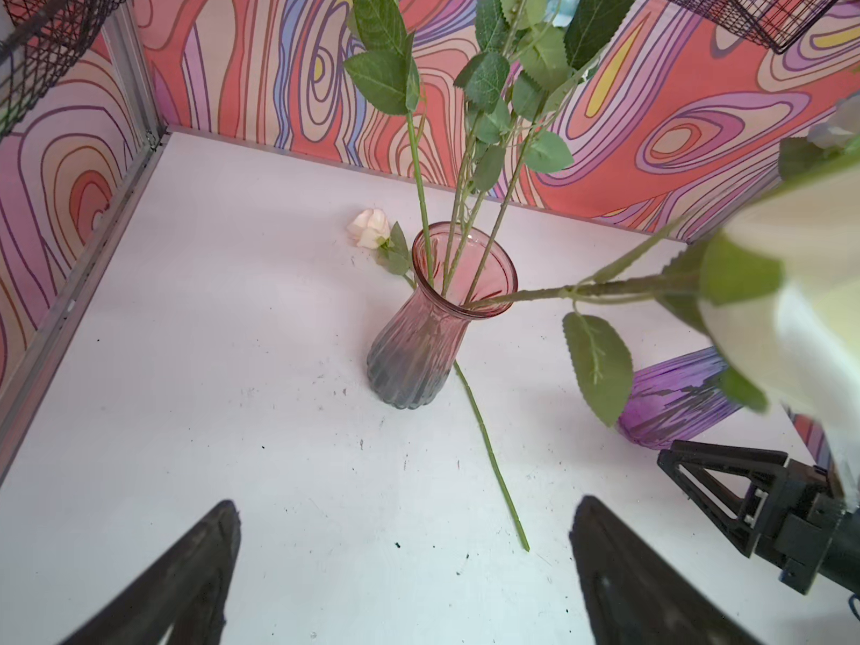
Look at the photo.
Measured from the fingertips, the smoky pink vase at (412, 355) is 28.2 cm away.
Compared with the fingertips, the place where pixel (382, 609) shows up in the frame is lower.
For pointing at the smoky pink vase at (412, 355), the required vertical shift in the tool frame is down.
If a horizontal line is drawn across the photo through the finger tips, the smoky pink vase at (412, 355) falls above it.
